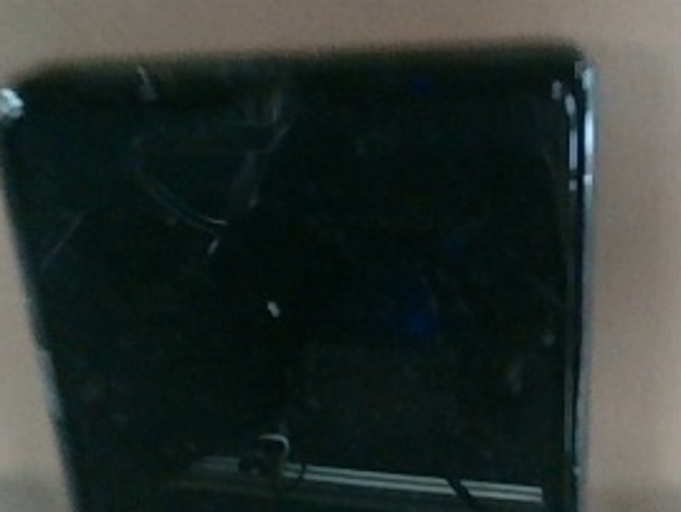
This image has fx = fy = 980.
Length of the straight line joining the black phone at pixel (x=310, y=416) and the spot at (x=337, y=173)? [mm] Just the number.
33
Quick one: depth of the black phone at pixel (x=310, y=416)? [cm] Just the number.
12.8
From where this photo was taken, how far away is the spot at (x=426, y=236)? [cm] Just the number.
11.7
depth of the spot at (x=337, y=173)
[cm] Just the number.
11.4
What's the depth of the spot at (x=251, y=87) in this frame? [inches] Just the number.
4.4
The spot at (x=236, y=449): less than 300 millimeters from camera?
Yes
